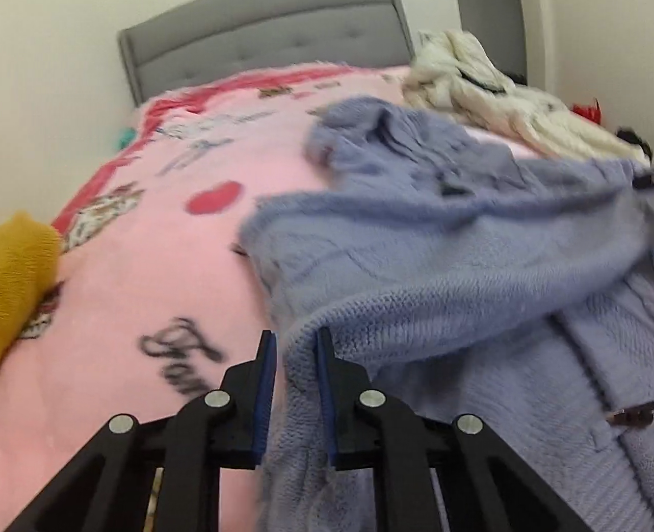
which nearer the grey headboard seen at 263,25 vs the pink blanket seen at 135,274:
the pink blanket
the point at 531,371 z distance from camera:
15 cm
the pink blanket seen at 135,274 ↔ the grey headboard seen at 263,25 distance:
161 cm
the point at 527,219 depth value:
25 cm
